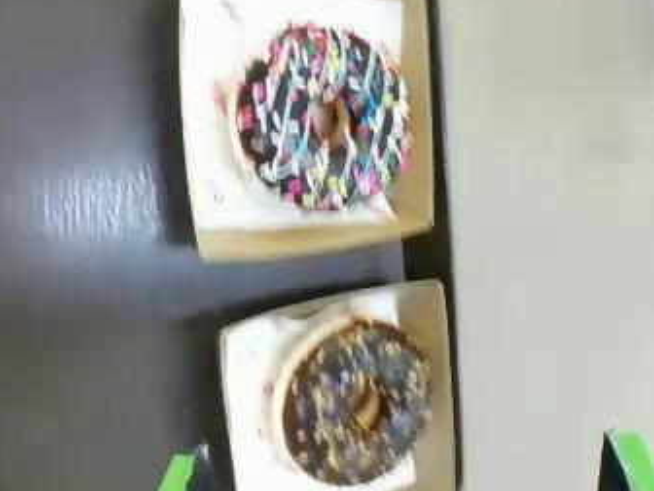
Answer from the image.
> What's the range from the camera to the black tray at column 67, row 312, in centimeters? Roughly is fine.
Approx. 30 cm.
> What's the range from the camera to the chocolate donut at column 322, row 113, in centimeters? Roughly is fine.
Approx. 33 cm.
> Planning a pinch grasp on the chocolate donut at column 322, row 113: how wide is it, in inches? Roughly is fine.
Approx. 4 in.
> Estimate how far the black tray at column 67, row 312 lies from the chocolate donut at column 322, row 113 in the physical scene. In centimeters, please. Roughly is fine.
Approx. 15 cm.
